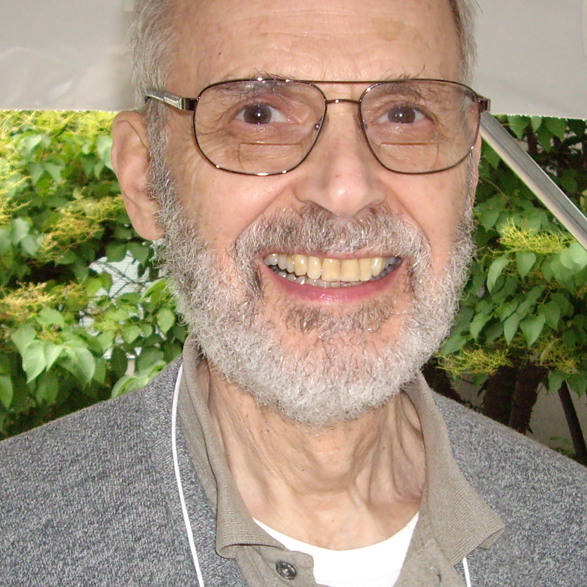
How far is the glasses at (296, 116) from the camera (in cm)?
69.3
